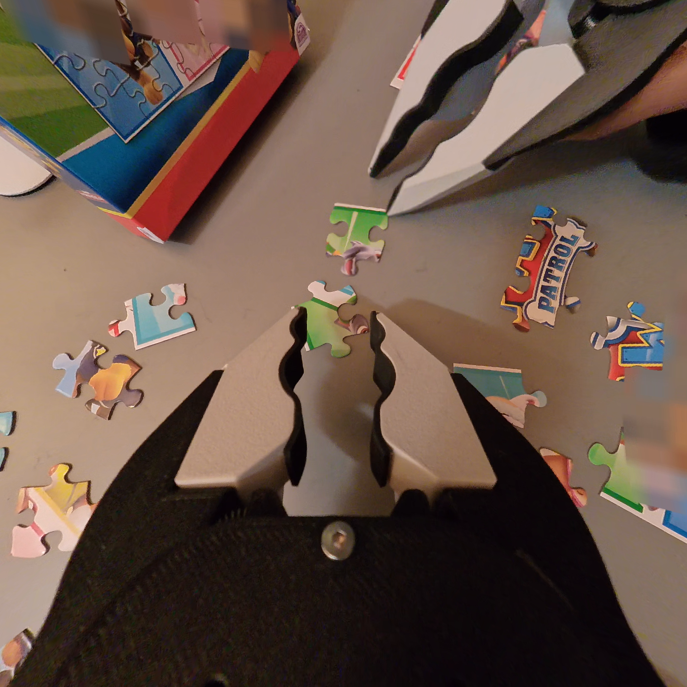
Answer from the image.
Of the two, point 214,454 and point 604,180, the farther is point 604,180.
The z-distance from the camera to the grey table at 260,260 is 18.6 cm.
The direct distance between point 604,180 and point 566,301 works out to 9.3 cm.
Point 344,180 lies at roughly 19.8 cm from the camera.
